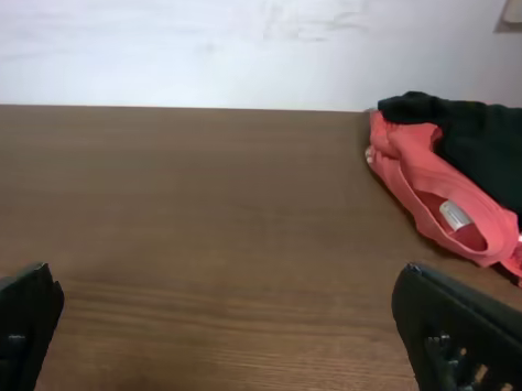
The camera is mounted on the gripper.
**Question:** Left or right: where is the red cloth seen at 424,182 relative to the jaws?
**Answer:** right

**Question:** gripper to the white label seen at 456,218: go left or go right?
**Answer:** right

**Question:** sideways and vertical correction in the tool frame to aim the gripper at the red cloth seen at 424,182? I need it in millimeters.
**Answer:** 205 millimetres right, then 73 millimetres down

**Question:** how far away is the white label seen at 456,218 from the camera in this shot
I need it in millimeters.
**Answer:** about 322 millimetres

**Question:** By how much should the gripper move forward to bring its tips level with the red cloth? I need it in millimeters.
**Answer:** about 268 millimetres

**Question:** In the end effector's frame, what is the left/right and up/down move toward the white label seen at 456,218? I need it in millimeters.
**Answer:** 209 millimetres right, then 85 millimetres down

